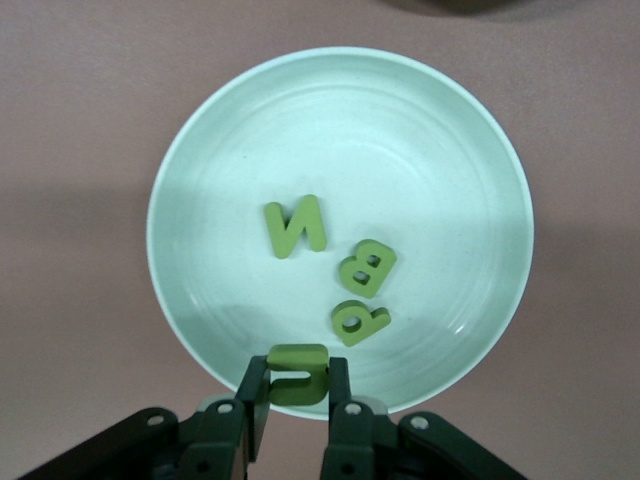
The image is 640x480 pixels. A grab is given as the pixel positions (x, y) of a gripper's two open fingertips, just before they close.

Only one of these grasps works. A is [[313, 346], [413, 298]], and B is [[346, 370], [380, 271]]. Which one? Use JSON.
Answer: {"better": "A", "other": "blocked"}

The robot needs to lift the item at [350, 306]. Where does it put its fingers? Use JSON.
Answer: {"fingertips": [[296, 332], [426, 306]]}

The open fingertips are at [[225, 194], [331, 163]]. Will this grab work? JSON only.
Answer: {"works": false, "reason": "misses"}

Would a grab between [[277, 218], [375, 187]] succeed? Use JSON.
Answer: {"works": false, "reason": "finger_hits_object"}

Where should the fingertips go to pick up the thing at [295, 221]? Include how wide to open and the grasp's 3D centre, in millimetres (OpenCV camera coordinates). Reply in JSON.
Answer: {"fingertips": [[249, 233], [343, 217]], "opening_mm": 52, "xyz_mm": [-15, -10, 212]}

